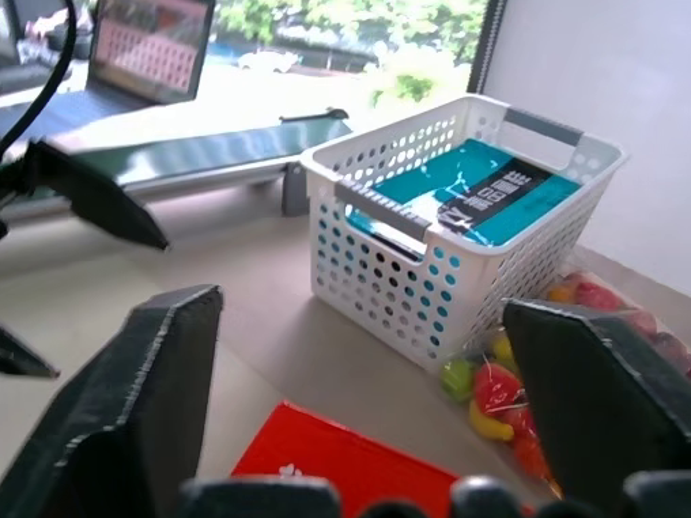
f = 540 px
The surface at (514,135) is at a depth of 0.548 m.
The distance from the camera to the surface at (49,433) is 0.059 m.
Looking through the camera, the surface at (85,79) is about 1.035 m away.
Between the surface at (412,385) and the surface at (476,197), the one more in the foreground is the surface at (412,385).
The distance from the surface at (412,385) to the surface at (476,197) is 0.178 m.
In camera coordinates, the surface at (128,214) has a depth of 0.251 m.
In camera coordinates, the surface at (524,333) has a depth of 0.097 m.
